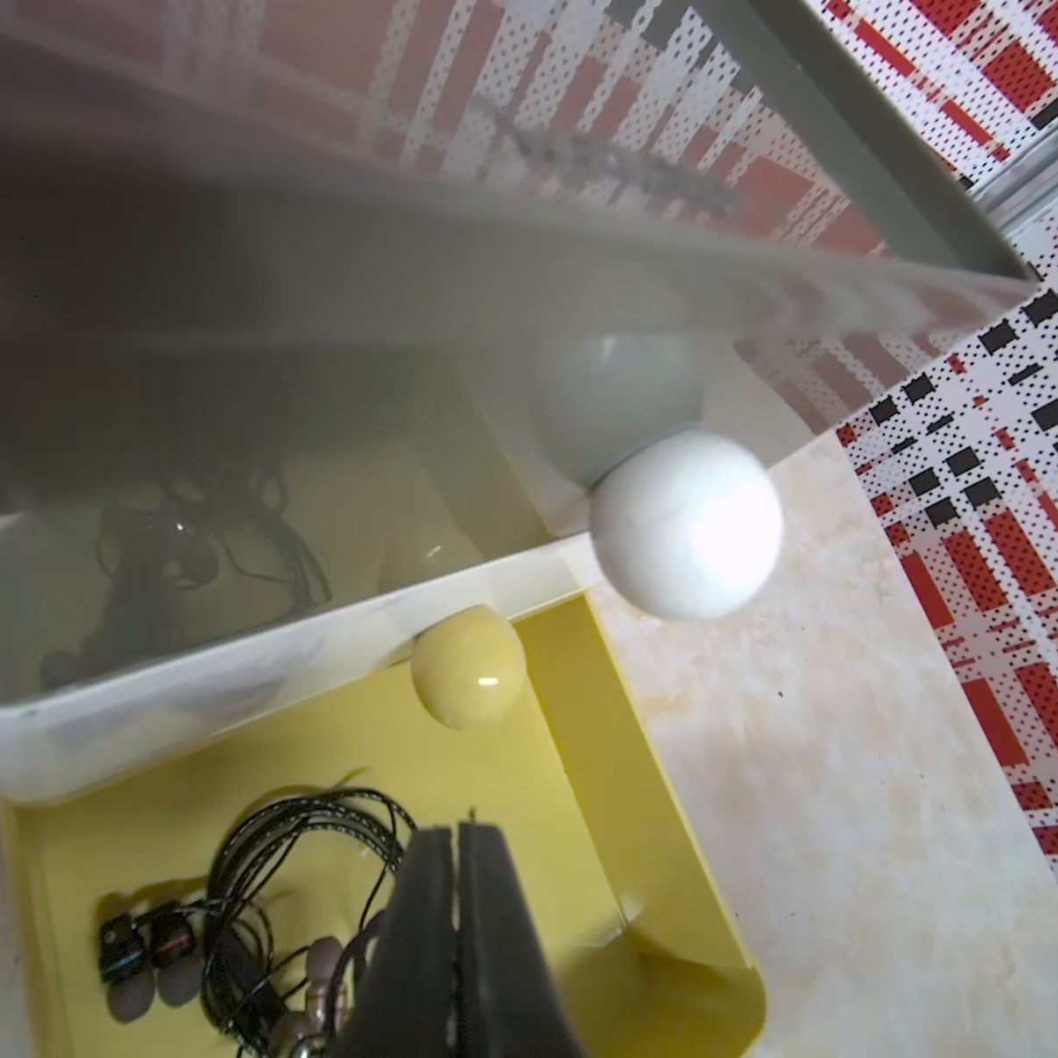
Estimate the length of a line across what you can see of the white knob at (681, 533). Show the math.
Physical size ≈ 2.6 cm
Opposite edges: (606, 576), (771, 482)
Size in pixels = sqrt((771 - 606)^2 + (576 - 482)^2) = 190 px
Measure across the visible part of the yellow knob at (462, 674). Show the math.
Physical size ≈ 2.7 cm
Opposite edges: (418, 697), (521, 645)
Size in pixels = sqrt((521 - 418)^2 + (697 - 645)^2) = 115 px
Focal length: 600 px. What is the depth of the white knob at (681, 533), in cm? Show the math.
Distance = focal length * physical size / size in pixels = 600 * 2.6 / 190 = 8.2 cm
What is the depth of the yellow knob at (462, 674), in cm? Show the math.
Distance = focal length * physical size / size in pixels = 600 * 2.7 / 115 = 14.1 cm
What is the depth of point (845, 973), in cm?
29.7
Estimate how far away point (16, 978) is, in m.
0.165
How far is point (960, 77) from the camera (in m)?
0.437
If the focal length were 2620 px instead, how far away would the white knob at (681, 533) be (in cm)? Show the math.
Distance = focal length * physical size / size in pixels = 2620 * 2.6 / 190 = 35.9 cm
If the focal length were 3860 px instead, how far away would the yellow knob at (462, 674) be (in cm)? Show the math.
Distance = focal length * physical size / size in pixels = 3860 * 2.7 / 115 = 90.6 cm
